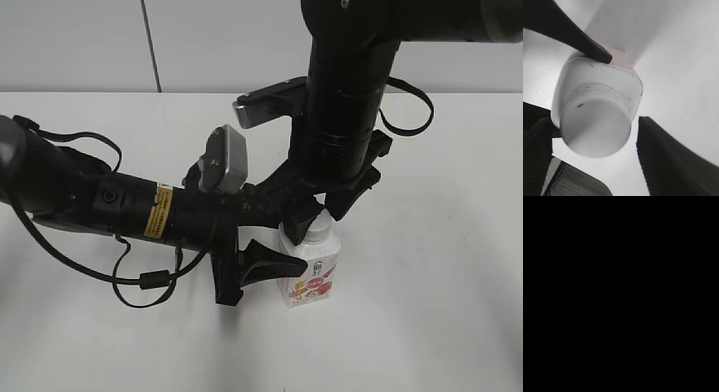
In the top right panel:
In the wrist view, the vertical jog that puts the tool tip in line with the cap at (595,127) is 0.012 m up.
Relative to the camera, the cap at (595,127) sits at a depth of 0.105 m.
